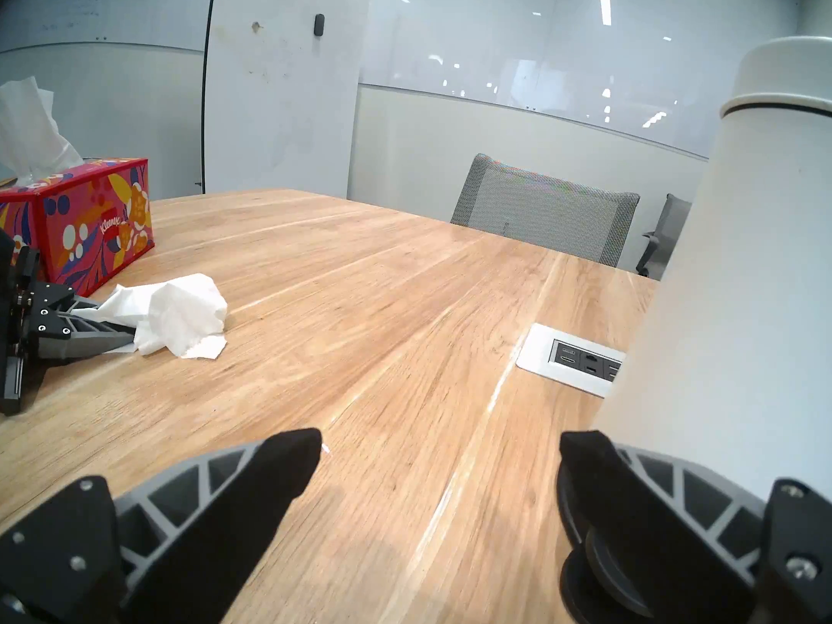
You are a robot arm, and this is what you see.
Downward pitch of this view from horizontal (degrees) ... 25 deg
